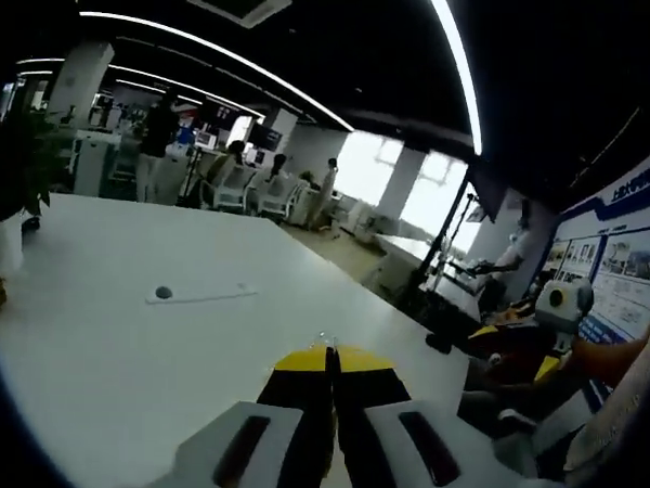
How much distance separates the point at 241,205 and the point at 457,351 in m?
2.749

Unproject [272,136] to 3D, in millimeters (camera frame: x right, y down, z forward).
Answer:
(-890, -1794, 3473)

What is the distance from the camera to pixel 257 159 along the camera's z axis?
3586 millimetres

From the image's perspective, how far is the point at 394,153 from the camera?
5093 millimetres

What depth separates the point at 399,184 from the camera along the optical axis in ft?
16.481

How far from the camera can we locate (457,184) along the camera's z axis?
14.011ft

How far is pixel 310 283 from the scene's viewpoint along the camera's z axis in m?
0.755

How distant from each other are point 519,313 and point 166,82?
8.369 meters

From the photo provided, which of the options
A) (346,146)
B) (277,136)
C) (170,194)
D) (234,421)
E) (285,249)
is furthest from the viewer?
(346,146)

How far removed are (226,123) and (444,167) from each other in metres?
4.440

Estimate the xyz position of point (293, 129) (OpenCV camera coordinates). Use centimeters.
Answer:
(-101.8, -355.5, 649.6)

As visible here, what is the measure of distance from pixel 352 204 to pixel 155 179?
3.933 m

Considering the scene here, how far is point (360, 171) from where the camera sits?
5.558 metres

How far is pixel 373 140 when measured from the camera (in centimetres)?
541.7

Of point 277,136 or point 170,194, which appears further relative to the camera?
point 277,136

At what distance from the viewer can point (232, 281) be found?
577 millimetres

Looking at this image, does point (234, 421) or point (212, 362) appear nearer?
point (234, 421)

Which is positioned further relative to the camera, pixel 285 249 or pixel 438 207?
pixel 438 207

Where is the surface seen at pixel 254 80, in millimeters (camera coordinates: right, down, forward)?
(-1776, -3968, 4389)

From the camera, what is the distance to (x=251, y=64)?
2.983 m

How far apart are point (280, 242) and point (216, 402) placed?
0.789 m

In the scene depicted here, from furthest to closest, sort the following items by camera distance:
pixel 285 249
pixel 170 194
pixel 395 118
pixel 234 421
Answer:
pixel 395 118 > pixel 170 194 > pixel 285 249 > pixel 234 421

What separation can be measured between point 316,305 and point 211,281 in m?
0.298
